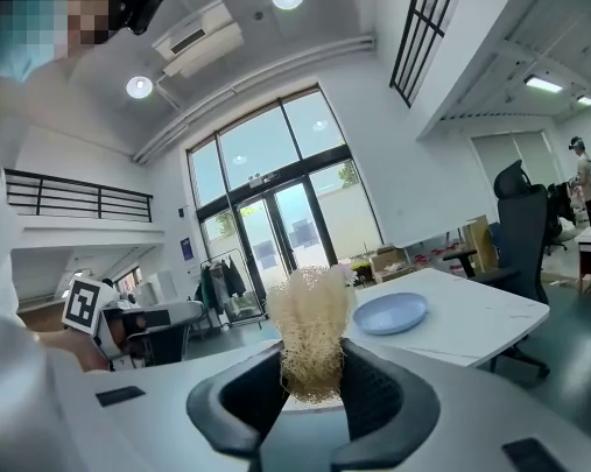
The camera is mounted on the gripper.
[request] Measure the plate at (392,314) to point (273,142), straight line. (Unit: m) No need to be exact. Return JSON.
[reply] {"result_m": 3.76}
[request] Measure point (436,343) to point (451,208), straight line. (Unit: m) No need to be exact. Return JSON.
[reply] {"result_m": 3.13}
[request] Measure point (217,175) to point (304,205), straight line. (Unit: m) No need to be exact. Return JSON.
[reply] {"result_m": 2.15}
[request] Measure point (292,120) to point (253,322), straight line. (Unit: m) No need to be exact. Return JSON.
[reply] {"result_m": 4.23}
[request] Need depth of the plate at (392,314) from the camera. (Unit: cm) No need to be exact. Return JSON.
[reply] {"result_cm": 51}
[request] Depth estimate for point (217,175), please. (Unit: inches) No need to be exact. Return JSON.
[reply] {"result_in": 149}
